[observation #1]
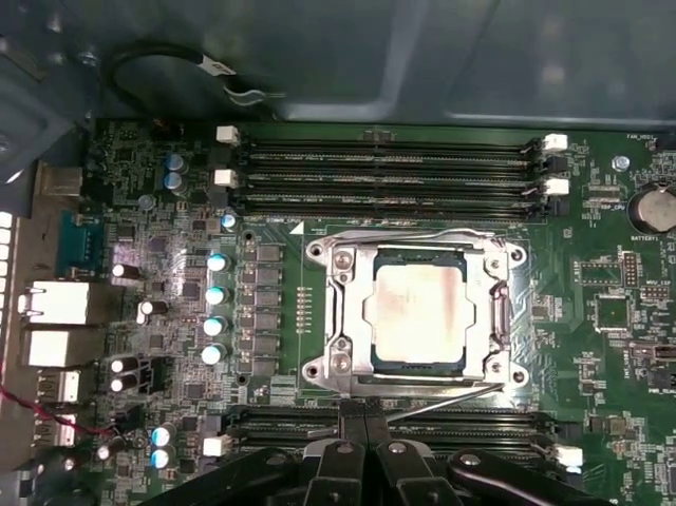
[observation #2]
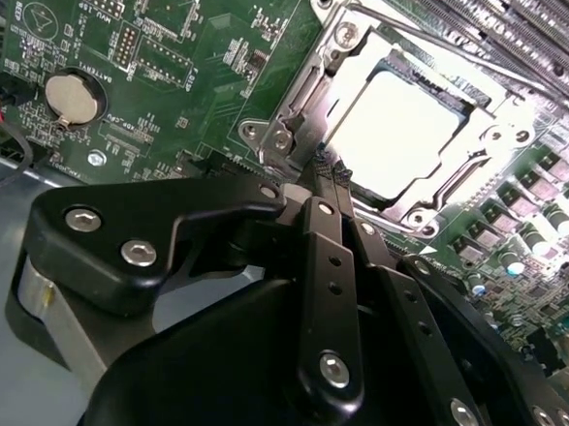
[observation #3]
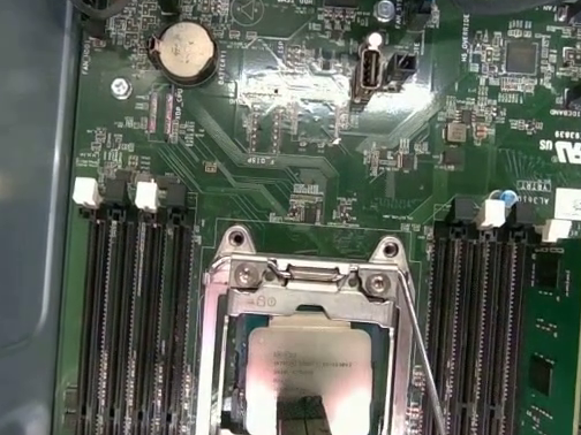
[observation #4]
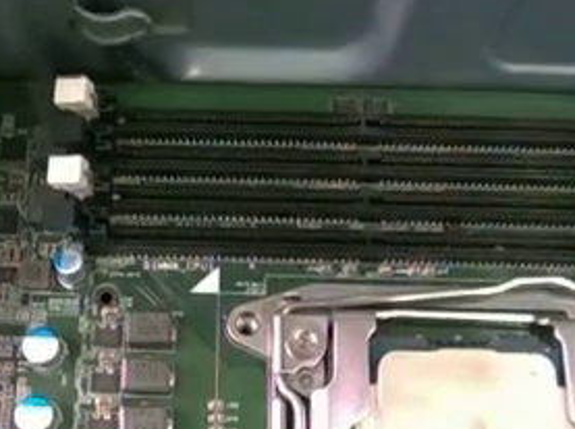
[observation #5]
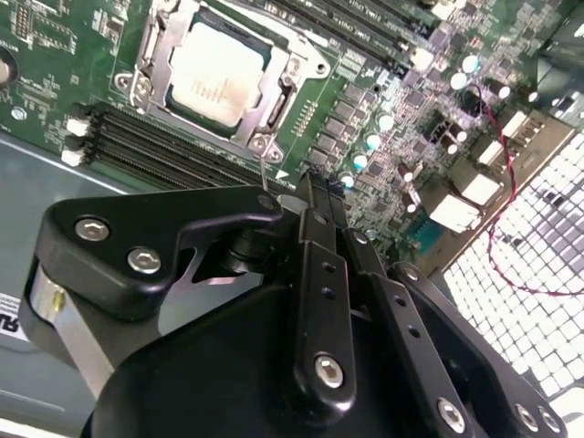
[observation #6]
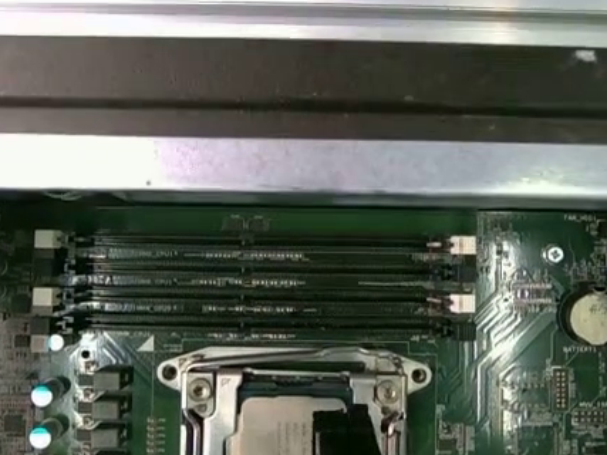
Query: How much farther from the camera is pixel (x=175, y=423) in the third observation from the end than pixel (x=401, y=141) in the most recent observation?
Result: 10.9 centimetres.
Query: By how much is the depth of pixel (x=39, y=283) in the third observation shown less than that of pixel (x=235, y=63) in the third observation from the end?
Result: 5.6 centimetres.
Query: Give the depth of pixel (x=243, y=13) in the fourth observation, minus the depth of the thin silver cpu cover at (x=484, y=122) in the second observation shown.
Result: 4.8 centimetres.
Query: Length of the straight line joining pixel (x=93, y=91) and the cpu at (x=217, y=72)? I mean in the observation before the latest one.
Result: Approximately 7.6 centimetres.
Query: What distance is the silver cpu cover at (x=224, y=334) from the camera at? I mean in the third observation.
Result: Approximately 16.1 centimetres.
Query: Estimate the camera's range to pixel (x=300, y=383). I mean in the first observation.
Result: Approximately 19.0 centimetres.
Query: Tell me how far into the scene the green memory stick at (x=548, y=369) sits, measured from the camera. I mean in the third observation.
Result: Approximately 14.7 centimetres.
